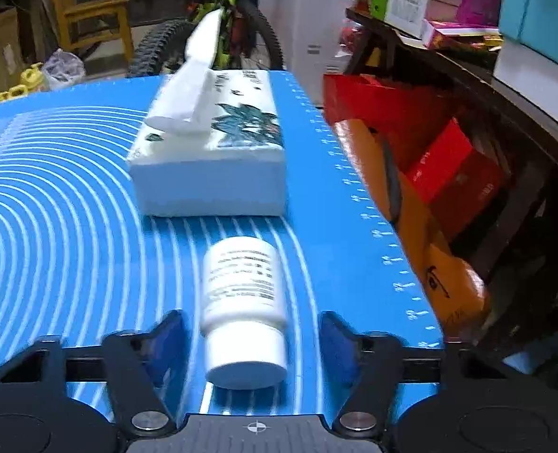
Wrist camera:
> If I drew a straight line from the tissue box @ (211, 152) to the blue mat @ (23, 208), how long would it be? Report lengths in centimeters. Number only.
16.1
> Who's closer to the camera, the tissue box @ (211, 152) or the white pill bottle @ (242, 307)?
white pill bottle
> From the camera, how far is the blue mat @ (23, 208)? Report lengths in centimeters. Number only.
21.7
